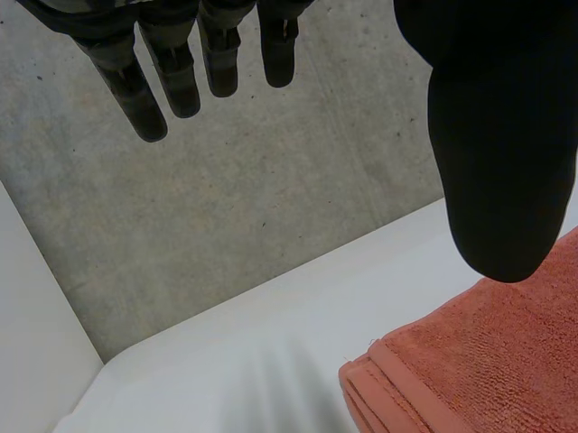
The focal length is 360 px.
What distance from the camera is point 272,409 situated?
295mm

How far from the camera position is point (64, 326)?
551 mm

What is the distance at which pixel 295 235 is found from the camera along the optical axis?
0.667 m

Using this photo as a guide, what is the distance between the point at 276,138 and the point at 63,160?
1.182 ft

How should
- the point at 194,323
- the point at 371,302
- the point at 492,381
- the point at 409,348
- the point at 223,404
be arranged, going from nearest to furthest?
1. the point at 492,381
2. the point at 409,348
3. the point at 223,404
4. the point at 371,302
5. the point at 194,323

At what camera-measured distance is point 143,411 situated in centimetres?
37.8

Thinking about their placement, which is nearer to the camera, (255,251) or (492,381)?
(492,381)

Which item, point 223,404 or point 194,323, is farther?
point 194,323

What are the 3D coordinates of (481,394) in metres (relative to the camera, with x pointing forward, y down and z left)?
(0.218, 0.109, -0.119)

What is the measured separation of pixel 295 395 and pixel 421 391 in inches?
4.42

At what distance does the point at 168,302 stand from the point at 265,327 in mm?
256

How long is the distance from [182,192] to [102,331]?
0.283m

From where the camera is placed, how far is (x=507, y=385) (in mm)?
218

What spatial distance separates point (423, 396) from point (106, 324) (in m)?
0.570

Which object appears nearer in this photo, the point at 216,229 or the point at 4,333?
the point at 4,333

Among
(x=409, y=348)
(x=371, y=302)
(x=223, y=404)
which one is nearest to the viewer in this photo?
(x=409, y=348)

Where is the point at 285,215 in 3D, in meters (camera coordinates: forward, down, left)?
(0.660, -0.008, 0.007)

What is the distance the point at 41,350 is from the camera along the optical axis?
18.83 inches

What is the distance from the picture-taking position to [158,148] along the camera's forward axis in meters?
0.609

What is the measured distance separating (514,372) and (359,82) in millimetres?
563

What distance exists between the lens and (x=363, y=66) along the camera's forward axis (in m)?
0.660

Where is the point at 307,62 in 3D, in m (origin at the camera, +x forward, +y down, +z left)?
(0.641, -0.285, -0.032)

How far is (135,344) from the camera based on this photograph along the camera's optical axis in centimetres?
63.0
